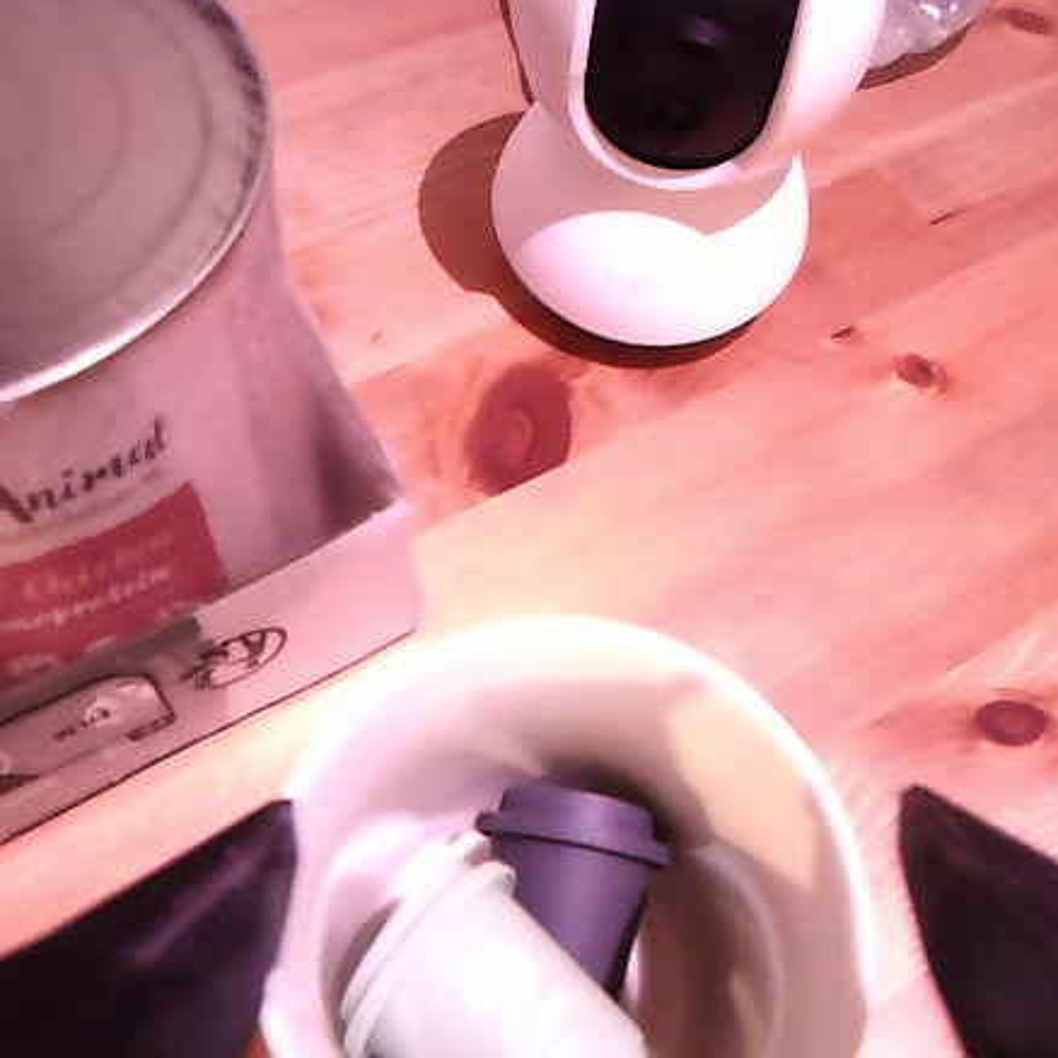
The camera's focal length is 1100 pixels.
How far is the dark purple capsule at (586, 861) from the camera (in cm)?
18.2
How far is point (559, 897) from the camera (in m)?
0.17
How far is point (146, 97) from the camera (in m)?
0.15
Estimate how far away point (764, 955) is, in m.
0.17
